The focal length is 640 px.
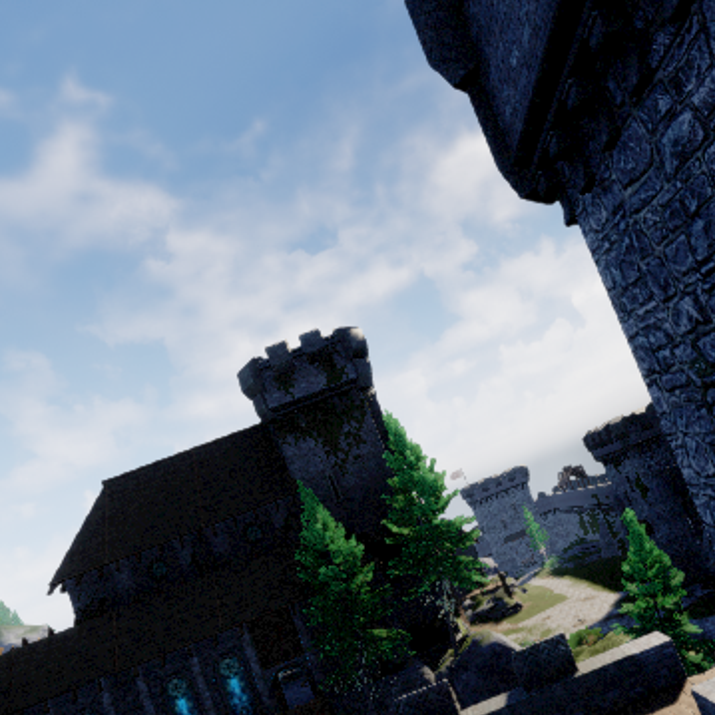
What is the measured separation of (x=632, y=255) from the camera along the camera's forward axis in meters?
8.17

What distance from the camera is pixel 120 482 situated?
42.8 meters

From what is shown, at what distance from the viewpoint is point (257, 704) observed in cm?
3316

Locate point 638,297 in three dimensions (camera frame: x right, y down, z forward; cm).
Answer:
(376, -75, 833)

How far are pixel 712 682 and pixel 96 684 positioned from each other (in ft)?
111

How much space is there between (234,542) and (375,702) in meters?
12.8

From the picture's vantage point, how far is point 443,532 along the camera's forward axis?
31.9 m

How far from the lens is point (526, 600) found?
238ft

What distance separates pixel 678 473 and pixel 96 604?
5020cm

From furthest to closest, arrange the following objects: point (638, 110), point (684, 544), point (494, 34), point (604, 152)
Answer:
point (684, 544)
point (494, 34)
point (604, 152)
point (638, 110)

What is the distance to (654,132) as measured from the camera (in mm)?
6921

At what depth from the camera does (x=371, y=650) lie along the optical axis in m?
30.9

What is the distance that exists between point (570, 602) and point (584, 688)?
58131mm

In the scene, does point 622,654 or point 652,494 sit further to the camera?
point 652,494

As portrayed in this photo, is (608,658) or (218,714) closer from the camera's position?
(608,658)

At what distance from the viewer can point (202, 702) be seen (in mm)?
33512

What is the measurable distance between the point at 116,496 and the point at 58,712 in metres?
12.9

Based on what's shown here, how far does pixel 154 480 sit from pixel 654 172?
39935 millimetres

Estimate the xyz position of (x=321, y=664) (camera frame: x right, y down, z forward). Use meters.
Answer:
(-1.97, 17.02, 33.34)

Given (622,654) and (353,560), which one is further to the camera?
(353,560)

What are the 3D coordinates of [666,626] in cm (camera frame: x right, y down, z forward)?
(1620, 1411, 3002)

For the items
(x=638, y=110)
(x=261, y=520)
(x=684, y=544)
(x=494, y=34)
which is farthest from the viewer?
(x=684, y=544)

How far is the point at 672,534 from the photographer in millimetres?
56587
